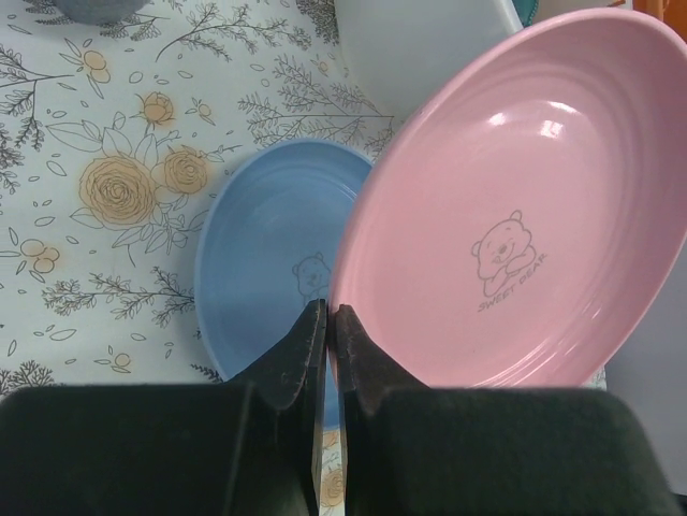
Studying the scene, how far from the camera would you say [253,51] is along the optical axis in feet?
0.96

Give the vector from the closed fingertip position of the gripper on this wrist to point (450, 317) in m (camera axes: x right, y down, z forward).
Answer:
(0.053, 0.007, 0.038)

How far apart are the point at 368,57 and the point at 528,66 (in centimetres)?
21.3

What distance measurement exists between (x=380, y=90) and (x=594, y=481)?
34.8 centimetres

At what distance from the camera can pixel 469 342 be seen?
201 mm

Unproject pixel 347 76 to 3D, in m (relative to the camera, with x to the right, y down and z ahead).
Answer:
(0.010, -0.155, 0.352)

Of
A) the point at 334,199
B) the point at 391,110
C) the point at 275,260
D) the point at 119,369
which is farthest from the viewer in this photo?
the point at 391,110

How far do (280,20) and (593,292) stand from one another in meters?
0.28

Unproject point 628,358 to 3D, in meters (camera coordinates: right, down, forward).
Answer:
(0.506, 0.166, 0.718)

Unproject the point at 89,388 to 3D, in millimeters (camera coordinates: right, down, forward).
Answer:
(-20, 10, 34)

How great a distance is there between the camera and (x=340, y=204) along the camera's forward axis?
332 millimetres

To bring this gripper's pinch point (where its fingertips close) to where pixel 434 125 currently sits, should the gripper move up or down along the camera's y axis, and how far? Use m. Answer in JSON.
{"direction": "up", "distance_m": 0.063}

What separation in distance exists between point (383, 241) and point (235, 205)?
0.448ft

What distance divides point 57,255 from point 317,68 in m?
0.23

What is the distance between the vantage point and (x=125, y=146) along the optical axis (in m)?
0.23

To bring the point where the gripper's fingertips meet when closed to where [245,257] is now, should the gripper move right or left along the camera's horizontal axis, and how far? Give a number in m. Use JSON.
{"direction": "left", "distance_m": 0.057}

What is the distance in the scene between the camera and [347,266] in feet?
0.44

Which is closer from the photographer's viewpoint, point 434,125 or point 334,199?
point 434,125

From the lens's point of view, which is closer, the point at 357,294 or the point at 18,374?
the point at 357,294

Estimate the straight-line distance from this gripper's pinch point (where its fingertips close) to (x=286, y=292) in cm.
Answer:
14.7

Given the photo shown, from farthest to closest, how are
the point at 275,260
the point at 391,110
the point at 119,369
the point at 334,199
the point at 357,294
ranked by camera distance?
the point at 391,110
the point at 334,199
the point at 275,260
the point at 119,369
the point at 357,294

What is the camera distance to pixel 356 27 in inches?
12.70

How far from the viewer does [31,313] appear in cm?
20.2

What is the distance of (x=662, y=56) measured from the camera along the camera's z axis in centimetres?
14.9

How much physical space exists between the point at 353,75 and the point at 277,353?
31.1 cm

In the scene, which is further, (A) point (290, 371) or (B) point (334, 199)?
(B) point (334, 199)

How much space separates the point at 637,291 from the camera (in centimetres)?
21.7
